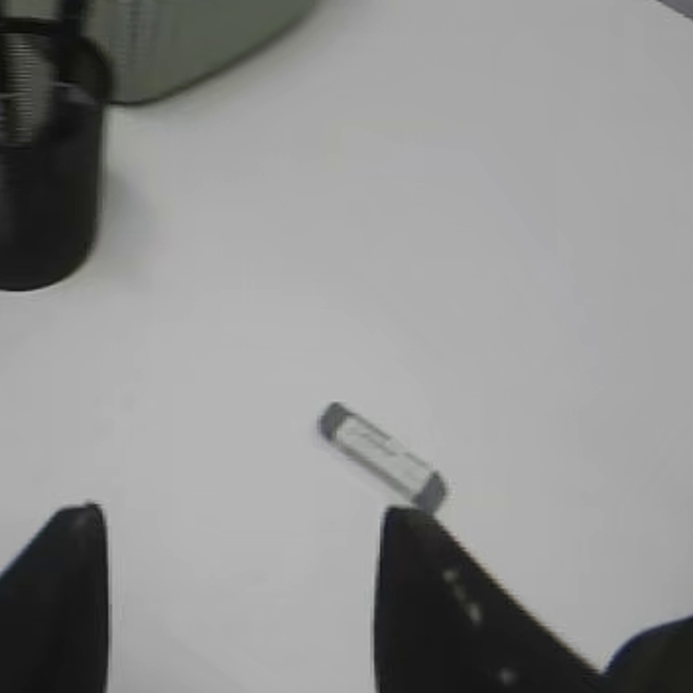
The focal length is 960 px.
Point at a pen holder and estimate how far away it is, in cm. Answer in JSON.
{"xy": [16, 85], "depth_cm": 44.8}
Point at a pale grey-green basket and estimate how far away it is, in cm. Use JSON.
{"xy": [209, 2], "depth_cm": 52.2}
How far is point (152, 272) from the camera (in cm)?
48.4
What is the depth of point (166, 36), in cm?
51.5
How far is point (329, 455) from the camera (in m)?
0.43
